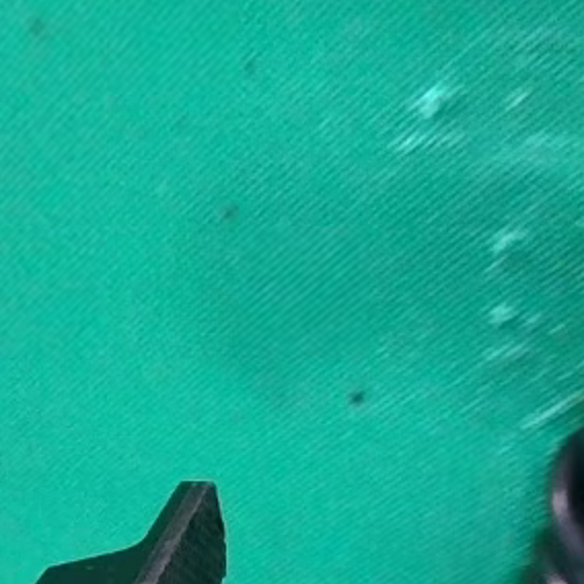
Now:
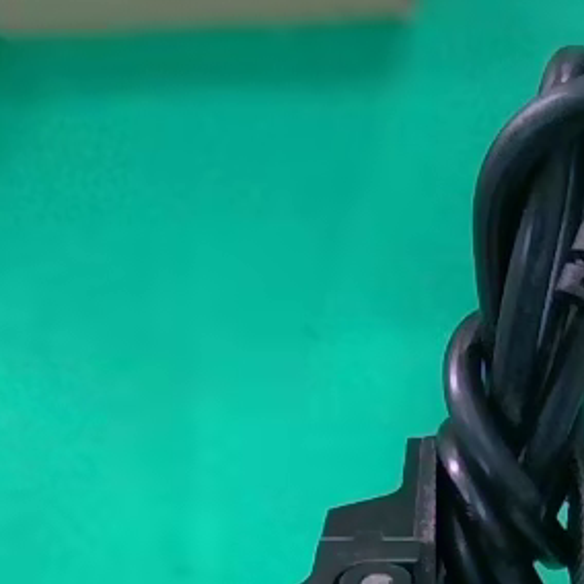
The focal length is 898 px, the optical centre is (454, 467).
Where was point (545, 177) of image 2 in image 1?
moved
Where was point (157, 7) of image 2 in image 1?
out of view
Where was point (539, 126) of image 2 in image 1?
moved
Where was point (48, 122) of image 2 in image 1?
out of view
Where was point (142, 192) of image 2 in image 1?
out of view
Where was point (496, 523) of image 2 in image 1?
moved
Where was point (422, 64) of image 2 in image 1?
out of view
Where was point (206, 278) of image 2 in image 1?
out of view
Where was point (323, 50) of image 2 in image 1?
out of view
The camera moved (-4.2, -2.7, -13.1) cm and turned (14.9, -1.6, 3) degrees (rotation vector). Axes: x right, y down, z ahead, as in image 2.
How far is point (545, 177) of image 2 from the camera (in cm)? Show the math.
Same point in image 1: it moved, so can't triangulate
Estimated depth: about 13.4 cm
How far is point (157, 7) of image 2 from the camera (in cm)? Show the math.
Same point in image 1: out of view, so can't triangulate
Estimated depth: about 31.9 cm
